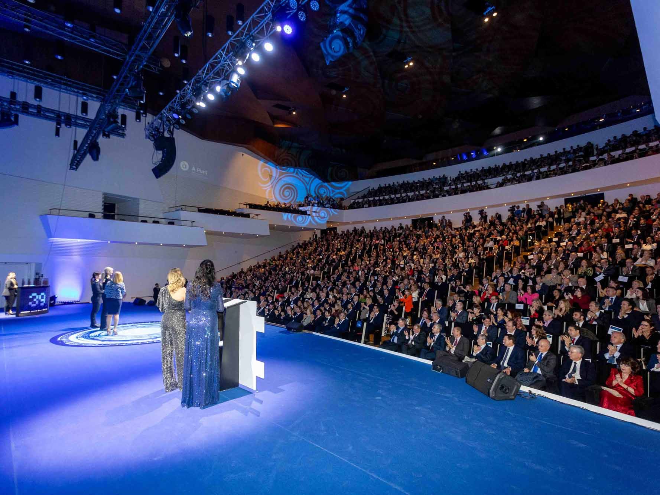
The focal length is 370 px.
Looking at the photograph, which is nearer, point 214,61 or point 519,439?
point 519,439

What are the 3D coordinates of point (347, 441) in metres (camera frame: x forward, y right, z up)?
(3.09, 0.14, -1.64)

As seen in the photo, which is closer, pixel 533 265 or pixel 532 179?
pixel 533 265

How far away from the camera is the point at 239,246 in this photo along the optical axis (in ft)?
68.3

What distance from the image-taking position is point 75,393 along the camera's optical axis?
4.09 meters

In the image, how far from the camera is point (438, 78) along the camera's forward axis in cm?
1407

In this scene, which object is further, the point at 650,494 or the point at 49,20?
the point at 49,20

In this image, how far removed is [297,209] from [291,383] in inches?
674

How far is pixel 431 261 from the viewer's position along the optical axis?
11.6 meters

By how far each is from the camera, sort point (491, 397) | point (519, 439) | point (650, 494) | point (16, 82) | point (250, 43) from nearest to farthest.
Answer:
point (650, 494), point (519, 439), point (491, 397), point (250, 43), point (16, 82)

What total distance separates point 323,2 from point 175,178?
10658 millimetres

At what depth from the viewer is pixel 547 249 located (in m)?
9.74

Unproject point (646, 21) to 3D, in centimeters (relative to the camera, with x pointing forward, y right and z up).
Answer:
(346, 295, 210)

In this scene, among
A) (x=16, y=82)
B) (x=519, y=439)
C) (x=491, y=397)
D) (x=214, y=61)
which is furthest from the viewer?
(x=16, y=82)

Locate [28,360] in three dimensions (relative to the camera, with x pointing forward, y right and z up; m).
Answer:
(5.43, -4.53, -1.70)

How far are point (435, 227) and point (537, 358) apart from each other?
13162 mm

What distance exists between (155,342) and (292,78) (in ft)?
36.9

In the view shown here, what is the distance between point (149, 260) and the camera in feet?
55.4

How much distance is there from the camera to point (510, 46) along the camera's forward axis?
1219 cm

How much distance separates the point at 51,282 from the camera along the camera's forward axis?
13.7 m

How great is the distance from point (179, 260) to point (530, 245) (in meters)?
15.2

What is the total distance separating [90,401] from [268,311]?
7037mm

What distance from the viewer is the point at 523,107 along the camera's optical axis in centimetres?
1692
